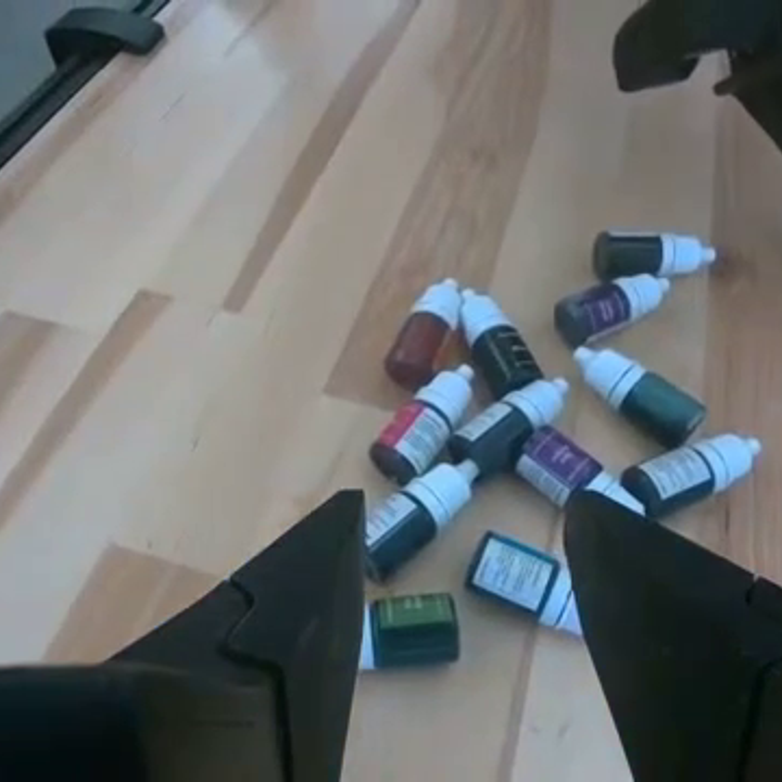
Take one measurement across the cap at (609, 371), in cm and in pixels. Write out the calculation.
Actual span ≈ 2.3 cm
Edges: (581, 348), (629, 388)
Span in pixels = √((629 - 581)² + (388 - 348)²) = 62 px
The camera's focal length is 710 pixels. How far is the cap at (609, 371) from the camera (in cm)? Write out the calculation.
Depth = focal length × actual span / span in pixels = 710 × 2.3 / 62 = 26.3 cm
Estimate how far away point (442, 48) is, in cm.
39.7
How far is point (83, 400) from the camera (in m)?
0.250
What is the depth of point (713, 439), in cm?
23.2
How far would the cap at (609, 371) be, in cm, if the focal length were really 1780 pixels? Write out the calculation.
Depth = focal length × actual span / span in pixels = 1780 × 2.3 / 62 = 66.0 cm
